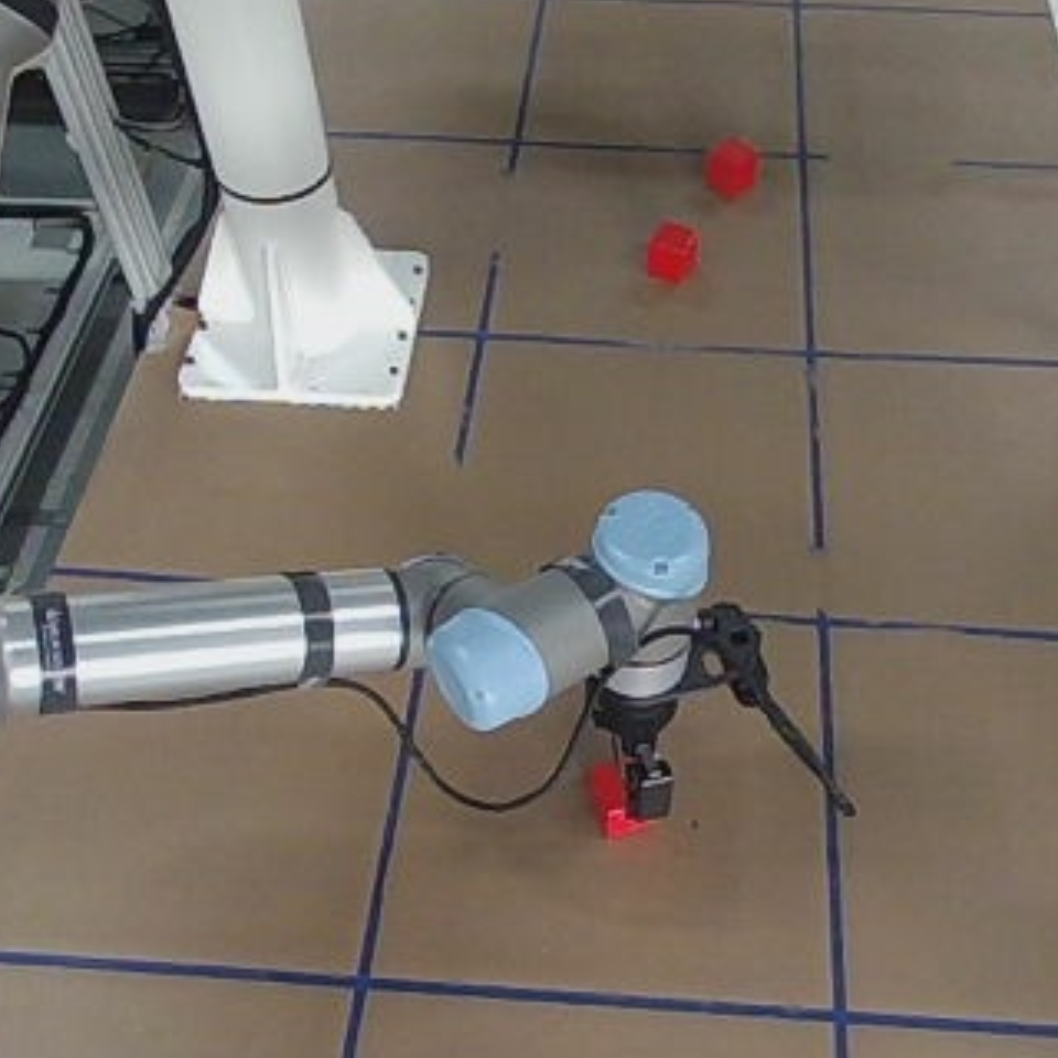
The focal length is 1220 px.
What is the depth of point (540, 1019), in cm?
100.6
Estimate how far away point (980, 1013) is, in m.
1.007
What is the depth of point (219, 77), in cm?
117.0
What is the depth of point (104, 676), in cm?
75.9
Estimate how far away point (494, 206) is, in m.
1.633
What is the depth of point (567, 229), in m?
1.599
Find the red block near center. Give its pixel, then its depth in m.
(672, 249), 1.518 m
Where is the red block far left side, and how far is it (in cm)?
(732, 163), 162.1 cm
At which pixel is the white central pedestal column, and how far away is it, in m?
(295, 305), 1.376 m
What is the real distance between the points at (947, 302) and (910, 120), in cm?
39.8
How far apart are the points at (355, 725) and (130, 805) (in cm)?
21.4
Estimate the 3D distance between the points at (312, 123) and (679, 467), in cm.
51.9
